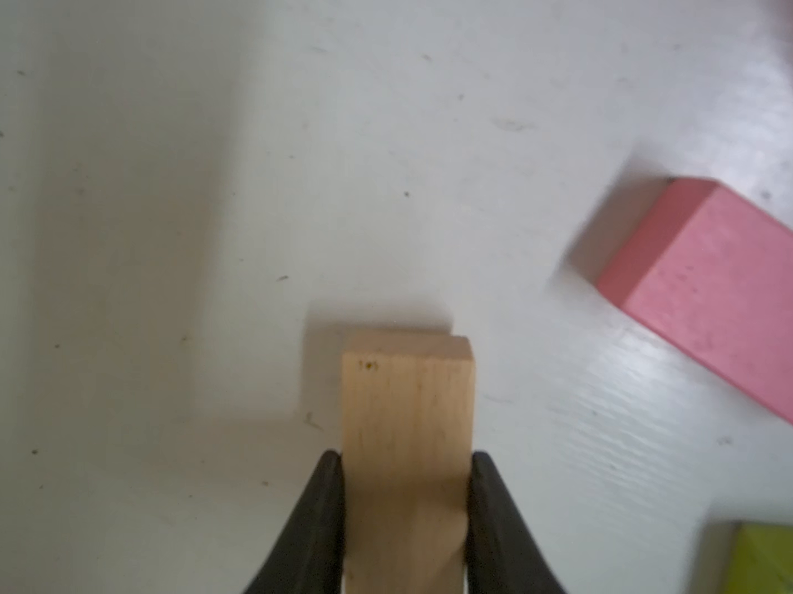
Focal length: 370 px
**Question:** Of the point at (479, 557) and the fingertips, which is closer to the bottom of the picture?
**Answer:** The point at (479, 557)

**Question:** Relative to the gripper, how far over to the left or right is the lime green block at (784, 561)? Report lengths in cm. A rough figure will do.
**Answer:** 9 cm right

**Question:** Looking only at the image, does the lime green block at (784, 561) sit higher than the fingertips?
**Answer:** No

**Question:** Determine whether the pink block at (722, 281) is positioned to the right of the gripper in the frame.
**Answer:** Yes

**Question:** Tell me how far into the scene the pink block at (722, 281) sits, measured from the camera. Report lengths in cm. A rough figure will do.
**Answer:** 7 cm

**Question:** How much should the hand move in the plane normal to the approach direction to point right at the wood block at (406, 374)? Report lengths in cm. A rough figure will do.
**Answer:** 0 cm left, 3 cm up

